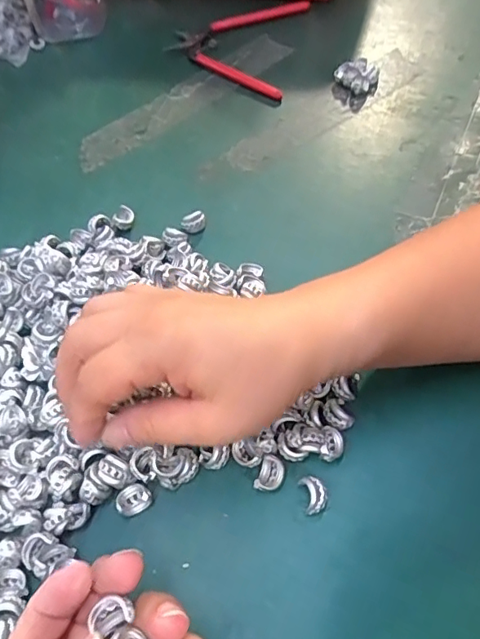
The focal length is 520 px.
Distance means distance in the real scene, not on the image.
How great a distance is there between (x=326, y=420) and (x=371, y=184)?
0.649 ft

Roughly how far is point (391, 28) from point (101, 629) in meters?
0.531

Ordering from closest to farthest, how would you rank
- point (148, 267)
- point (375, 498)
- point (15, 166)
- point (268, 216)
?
point (375, 498) → point (148, 267) → point (268, 216) → point (15, 166)

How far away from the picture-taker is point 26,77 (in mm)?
507

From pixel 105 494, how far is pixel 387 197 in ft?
0.903

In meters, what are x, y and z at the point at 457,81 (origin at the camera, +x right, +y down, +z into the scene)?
(0.187, -0.205, 0.453)

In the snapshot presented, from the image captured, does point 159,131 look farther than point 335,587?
Yes

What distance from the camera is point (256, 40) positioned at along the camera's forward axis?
1.649 ft

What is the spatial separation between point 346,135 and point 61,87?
0.275 metres

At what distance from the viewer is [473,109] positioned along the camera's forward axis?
432 millimetres

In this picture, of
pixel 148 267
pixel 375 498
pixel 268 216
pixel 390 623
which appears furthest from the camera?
pixel 268 216

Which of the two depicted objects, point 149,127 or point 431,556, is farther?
point 149,127

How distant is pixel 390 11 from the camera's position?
0.517 meters

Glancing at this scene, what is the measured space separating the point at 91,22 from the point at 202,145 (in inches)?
9.10

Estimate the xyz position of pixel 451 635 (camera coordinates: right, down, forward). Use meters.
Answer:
(0.093, 0.139, 0.232)

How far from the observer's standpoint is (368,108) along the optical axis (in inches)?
17.35

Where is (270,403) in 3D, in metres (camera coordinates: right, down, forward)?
(0.013, 0.036, 0.223)

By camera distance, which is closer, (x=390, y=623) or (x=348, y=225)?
(x=390, y=623)

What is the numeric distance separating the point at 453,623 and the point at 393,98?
0.387m

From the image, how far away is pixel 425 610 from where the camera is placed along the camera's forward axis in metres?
0.239

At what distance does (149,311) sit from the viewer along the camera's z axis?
0.226m

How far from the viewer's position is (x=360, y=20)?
515mm

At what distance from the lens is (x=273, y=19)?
1.718 feet
